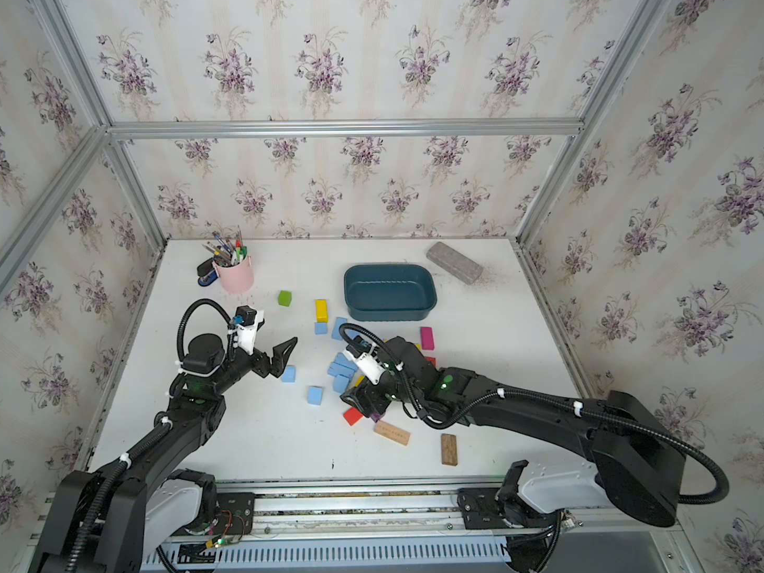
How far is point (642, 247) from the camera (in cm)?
83.4
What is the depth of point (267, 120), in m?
0.98
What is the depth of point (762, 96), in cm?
60.6
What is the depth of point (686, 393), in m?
0.73
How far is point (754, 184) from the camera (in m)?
0.62
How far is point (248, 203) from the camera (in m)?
1.16
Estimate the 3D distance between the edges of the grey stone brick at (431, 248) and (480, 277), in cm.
16.5
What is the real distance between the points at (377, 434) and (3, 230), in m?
0.83
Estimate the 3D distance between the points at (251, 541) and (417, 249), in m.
0.88
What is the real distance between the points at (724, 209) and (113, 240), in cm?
130.7
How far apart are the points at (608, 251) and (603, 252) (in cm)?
1.2
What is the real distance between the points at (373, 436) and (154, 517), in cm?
46.8
